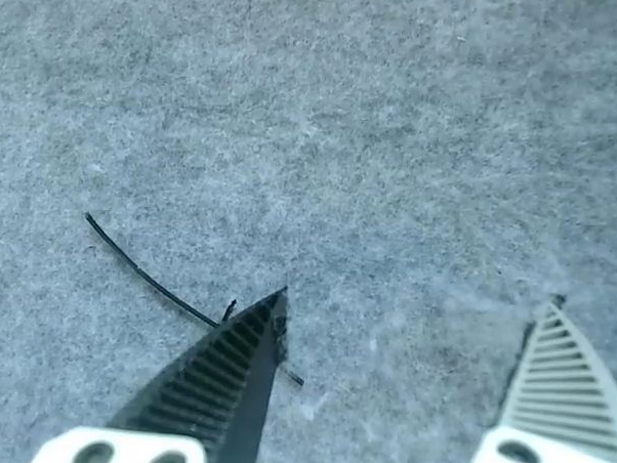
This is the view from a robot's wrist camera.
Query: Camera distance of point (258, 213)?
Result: Point (258, 213) is at a depth of 17.6 centimetres.
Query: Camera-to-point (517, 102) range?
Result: As far as I can tell, point (517, 102) is 16.6 centimetres from the camera.
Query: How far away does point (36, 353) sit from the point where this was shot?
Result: The camera depth at point (36, 353) is 18.1 centimetres.
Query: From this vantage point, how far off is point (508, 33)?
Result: As far as I can tell, point (508, 33) is 17.2 centimetres from the camera.
